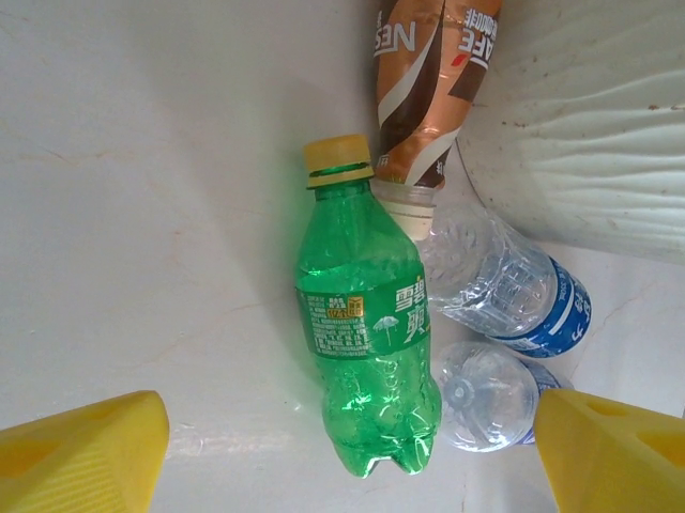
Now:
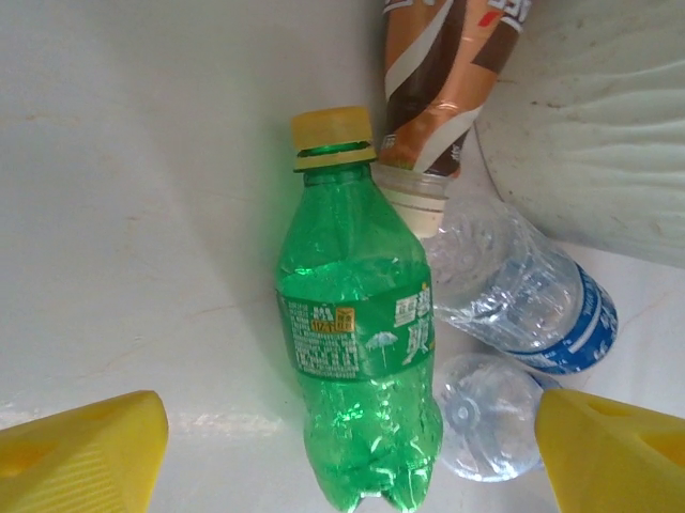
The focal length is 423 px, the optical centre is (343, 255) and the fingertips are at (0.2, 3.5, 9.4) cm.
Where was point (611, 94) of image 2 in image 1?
[564, 115]
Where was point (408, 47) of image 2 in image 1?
[395, 84]
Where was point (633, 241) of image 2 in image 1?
[596, 236]
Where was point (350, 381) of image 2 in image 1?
[361, 358]
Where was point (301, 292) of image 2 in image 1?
[318, 287]
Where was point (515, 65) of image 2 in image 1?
[486, 93]
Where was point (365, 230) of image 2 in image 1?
[368, 235]
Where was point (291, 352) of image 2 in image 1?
[310, 339]
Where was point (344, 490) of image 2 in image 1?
[359, 455]
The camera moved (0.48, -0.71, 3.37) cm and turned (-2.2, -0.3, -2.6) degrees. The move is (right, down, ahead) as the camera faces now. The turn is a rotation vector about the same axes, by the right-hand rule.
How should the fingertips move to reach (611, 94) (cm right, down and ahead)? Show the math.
Same point in image 1: (564, 115)
Lens distortion: small
Without the rotation = (564, 115) rotated by (2.2, 0.3, 2.6) degrees = (576, 107)
Disparity in x = 576 - 611 = -35 px
Pixels from centre = 576 - 343 = 233 px
Depth = (focal length * move right - pixels from centre * move ahead) / disparity = (423 * 0.48 - 233 * 3.37) / (-35) = (203.04 - 785.21) / (-35) = -582.17 / (-35) = 16.6 cm
Right of the camera ~ 10.7 cm
Down from the camera ~ -6.4 cm
From the fingertips = (right, down, depth) - fingertips = (10.7, -6.4, 16.6) - (0.2, 3.5, 9.4) = (10.5, -9.9, 7.2) cm
Between the fingers? no
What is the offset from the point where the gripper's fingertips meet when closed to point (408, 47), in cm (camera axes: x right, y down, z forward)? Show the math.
Same point in image 1: (395, 84)
Lens distortion: small
Without the rotation = (395, 84) rotated by (2.2, 0.3, 2.6) degrees = (406, 67)
Disparity in y = 67 - 47 = 20 px
Pixels from centre = 67 - 255 = -188 px
Depth = (focal length * move down - pixels from centre * move ahead) / disparity = (423 * (-0.71) - (-188) * 3.37) / 20 = (-300.33 - (-633.56)) / 20 = 333.23 / 20 = 16.7 cm
Right of the camera = (x - centre x) * depth / focal length = (408 - 343) * 16.7 / 423 = 2.6 cm
Down from the camera = (y - centre y) * depth / focal length = (47 - 255) * 16.7 / 423 = -8.2 cm
From the fingertips = (right, down, depth) - fingertips = (2.6, -8.2, 16.7) - (0.2, 3.5, 9.4) = (2.4, -11.7, 7.3) cm
Between the fingers? no
